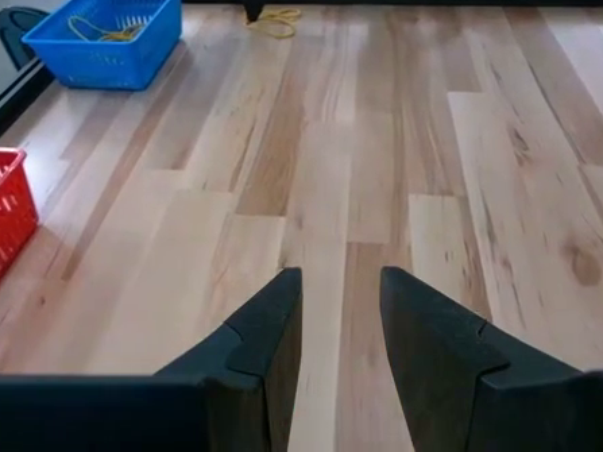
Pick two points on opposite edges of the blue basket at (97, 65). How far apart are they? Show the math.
Actual size ~ 15.3 cm
Edges: (24, 35), (180, 35)
Size in pixels = 180 - 24 = 156 px
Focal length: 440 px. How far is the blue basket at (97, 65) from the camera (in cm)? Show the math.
Depth = focal length * actual size / size in pixels = 440 * 15.3 / 156 = 43.2 cm
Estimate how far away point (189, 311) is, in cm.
26.6
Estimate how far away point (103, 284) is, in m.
0.28
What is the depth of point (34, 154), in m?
0.38
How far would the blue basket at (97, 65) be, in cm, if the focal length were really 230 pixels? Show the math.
Depth = focal length * actual size / size in pixels = 230 * 15.3 / 156 = 22.6 cm
